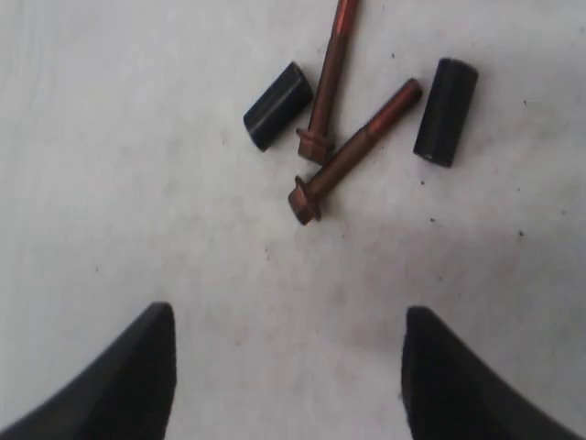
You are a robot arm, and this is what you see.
Prompt: What's the z-distance of the surface at (216, 424) from the camera?
Response: 22.4 centimetres

Prompt: Compute the depth of the surface at (128, 198) in camera coordinates.
Response: 23.3 centimetres

Prompt: what is distance of the black sleeve at (276, 104) to the camera
Response: 18.8 centimetres

Prompt: How far are the surface at (216, 424) and the black sleeve at (276, 104) from each other?
Response: 16.0 centimetres

